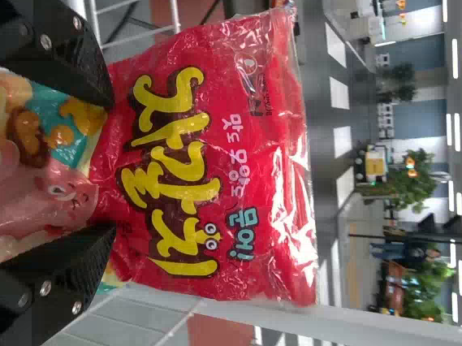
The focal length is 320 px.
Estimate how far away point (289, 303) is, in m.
0.186
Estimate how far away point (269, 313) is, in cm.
19.6
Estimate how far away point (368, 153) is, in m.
7.002
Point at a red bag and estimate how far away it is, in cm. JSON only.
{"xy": [200, 170], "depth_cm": 15.6}
